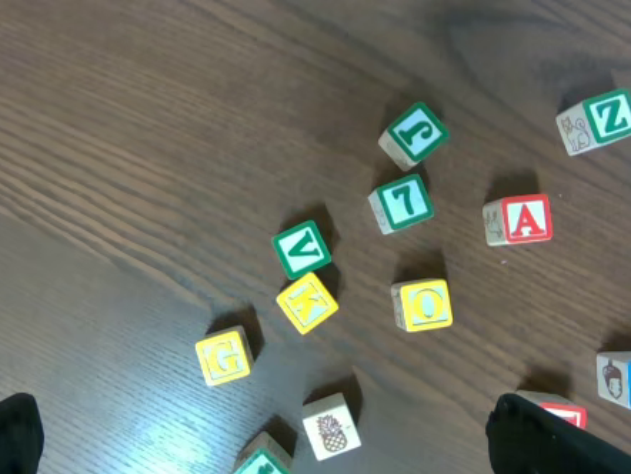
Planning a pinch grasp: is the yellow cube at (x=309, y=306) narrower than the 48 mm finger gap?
Yes
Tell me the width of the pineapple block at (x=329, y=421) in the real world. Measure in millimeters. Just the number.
29
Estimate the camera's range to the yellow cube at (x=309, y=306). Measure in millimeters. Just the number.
299
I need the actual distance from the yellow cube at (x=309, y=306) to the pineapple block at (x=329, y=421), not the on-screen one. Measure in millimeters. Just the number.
75
